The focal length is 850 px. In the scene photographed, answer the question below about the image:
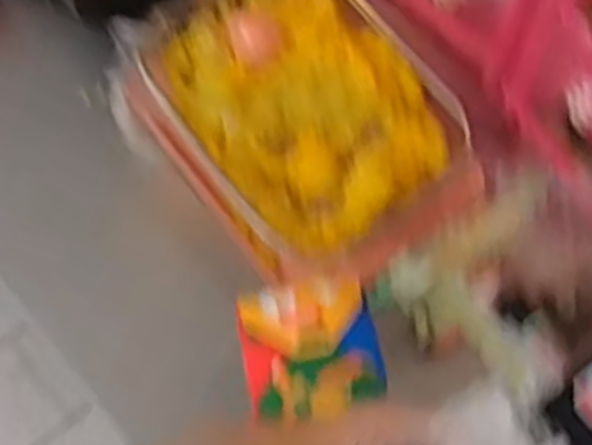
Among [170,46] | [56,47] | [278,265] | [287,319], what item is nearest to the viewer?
[287,319]

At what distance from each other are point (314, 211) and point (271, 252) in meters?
0.06

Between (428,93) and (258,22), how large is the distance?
6.95 inches

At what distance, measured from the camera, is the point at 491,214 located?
22.57 inches

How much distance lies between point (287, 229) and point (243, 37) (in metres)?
0.19

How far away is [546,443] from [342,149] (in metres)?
0.32

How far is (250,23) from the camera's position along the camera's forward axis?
82.1 cm

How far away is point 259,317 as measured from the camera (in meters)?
0.66

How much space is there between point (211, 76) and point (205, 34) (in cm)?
5.1

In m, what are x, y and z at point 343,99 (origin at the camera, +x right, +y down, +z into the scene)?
(0.045, -0.114, 0.799)

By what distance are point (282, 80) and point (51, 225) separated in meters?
0.36

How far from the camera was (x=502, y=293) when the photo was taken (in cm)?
73.4

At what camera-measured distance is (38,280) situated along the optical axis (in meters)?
1.01

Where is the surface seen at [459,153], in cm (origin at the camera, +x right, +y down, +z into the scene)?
(15.0, -6.3, 77.7)

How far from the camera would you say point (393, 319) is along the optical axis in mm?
740

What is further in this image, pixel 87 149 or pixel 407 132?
pixel 87 149

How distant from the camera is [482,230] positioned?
0.57 meters

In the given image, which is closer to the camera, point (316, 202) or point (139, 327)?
point (316, 202)

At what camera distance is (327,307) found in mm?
668

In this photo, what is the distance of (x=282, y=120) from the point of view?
81.0 centimetres

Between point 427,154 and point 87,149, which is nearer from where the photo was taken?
point 427,154

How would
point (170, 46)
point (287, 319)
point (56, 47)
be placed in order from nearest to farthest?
point (287, 319) < point (170, 46) < point (56, 47)

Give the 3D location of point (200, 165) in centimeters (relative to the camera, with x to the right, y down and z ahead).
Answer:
(-8.7, -5.1, 78.4)
